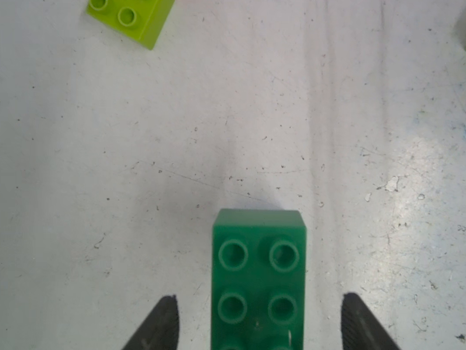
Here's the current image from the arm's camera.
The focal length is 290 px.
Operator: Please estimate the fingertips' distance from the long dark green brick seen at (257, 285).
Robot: 0.009 metres.
